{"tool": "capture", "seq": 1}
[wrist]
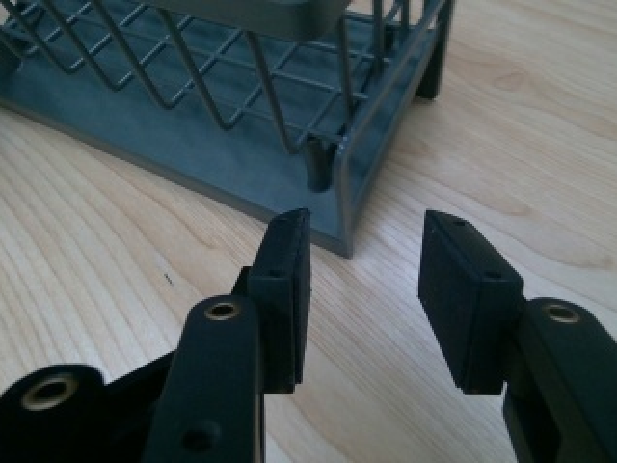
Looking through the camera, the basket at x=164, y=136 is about 18.5 centimeters away.
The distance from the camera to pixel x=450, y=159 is 17.9 centimeters.
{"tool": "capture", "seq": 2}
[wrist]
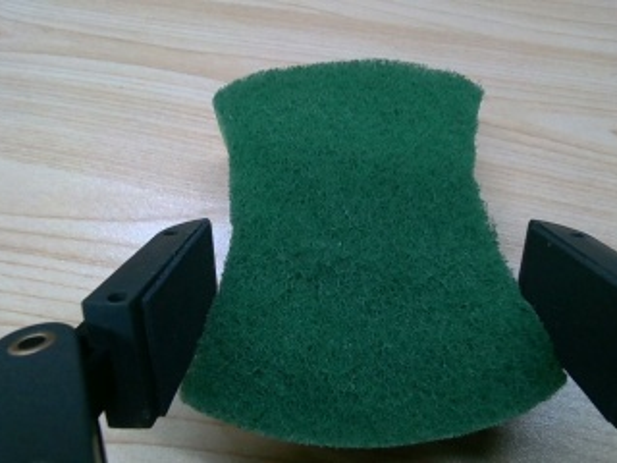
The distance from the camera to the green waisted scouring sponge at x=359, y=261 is 8.3 centimeters.
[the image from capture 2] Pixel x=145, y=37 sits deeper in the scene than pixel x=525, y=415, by 8.3 centimeters.
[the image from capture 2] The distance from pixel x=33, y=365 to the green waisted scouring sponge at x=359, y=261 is 5.5 centimeters.
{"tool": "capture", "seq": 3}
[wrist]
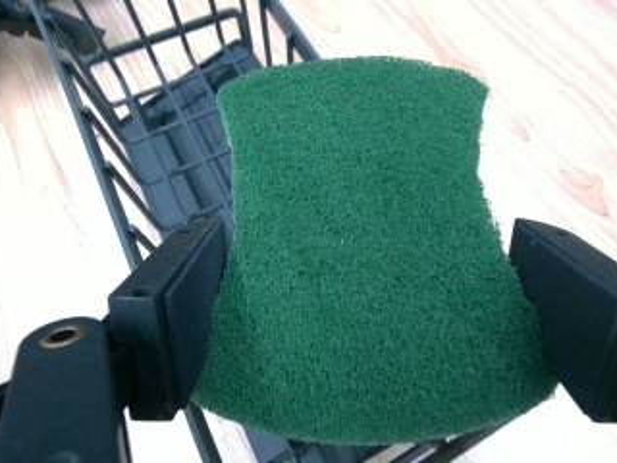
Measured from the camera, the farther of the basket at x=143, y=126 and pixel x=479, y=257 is the basket at x=143, y=126.
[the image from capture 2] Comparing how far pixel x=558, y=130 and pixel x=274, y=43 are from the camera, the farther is pixel x=274, y=43.
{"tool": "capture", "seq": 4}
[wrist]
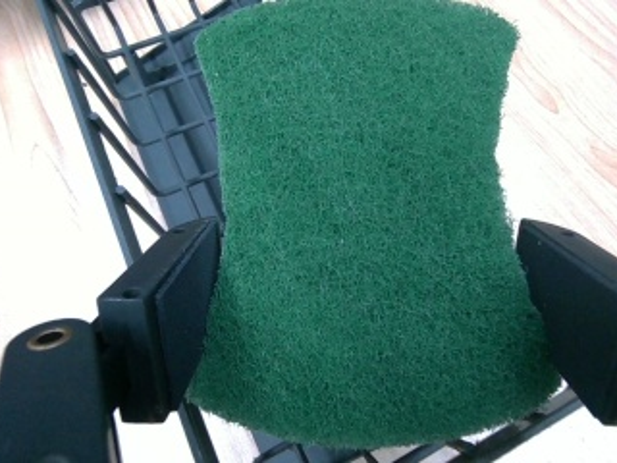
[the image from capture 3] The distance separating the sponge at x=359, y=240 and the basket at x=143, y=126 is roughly 18.1 centimeters.
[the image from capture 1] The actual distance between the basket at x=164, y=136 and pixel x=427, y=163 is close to 11.4 centimeters.
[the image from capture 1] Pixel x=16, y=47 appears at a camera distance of 22.0 centimeters.
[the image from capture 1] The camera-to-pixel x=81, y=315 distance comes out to 17.1 centimeters.
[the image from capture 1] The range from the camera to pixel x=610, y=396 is 5.1 centimeters.
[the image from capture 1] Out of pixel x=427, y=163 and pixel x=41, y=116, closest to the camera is pixel x=427, y=163.
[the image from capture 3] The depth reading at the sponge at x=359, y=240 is 8.6 centimeters.
